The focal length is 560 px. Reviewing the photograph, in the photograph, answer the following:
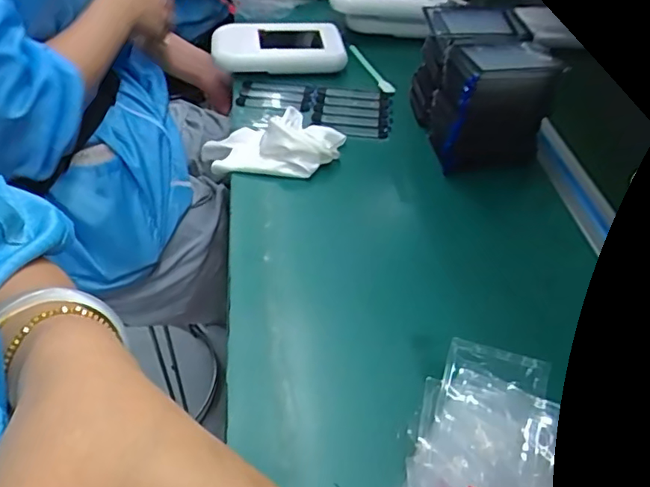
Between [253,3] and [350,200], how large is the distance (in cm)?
44.6

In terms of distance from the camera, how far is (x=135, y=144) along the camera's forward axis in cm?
71.7

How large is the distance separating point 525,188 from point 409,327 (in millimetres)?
167

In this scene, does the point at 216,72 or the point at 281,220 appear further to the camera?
the point at 216,72

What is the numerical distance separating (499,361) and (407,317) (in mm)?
152

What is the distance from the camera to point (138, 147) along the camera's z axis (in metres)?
0.719

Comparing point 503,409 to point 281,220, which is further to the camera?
point 281,220

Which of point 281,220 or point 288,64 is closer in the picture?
point 281,220

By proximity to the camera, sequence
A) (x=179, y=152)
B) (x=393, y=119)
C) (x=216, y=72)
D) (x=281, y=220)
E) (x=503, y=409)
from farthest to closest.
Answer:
(x=216, y=72), (x=179, y=152), (x=393, y=119), (x=281, y=220), (x=503, y=409)

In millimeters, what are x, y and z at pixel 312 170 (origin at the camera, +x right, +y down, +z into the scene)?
(-11, -67, 516)

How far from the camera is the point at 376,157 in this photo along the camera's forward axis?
1.822ft

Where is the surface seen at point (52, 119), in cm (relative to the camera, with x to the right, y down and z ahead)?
(-26.4, -12.0, 54.1)

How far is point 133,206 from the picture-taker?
0.697 m

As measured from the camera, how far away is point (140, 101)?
75.2 centimetres

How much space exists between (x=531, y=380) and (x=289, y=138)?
0.296 metres

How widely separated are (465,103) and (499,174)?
0.082m

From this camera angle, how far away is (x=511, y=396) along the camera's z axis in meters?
0.329

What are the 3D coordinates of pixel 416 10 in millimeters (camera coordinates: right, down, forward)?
(115, -293, 704)

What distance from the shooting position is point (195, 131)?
81.9 centimetres

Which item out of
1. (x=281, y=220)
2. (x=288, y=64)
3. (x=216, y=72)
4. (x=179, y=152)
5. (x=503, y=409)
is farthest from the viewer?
(x=216, y=72)

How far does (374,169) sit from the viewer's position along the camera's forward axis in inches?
21.62

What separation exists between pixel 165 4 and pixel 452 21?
0.381 m

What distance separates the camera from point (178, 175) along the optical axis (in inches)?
30.47
